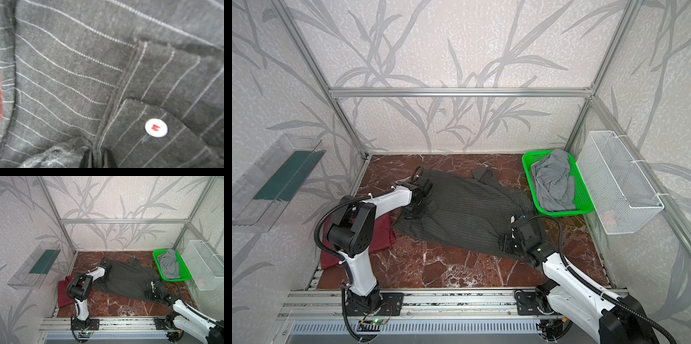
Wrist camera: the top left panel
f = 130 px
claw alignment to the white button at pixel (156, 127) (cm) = 3.4 right, 3.3 up
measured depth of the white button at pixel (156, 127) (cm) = 7.5
